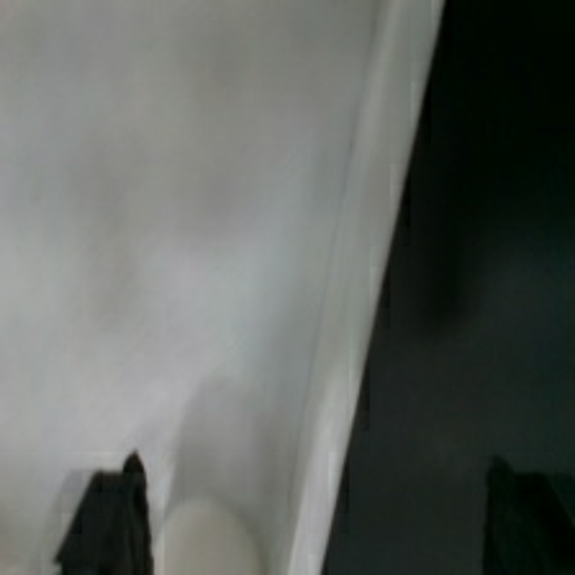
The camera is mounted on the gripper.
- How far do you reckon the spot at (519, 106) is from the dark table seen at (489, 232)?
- 18 millimetres
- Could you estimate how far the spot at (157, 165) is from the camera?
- 105 millimetres
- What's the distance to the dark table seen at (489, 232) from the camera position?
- 102 millimetres
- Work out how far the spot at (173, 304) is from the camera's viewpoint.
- 114 millimetres
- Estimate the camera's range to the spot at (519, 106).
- 95 millimetres
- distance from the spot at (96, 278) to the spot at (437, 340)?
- 95 millimetres
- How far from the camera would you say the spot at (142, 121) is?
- 103 millimetres
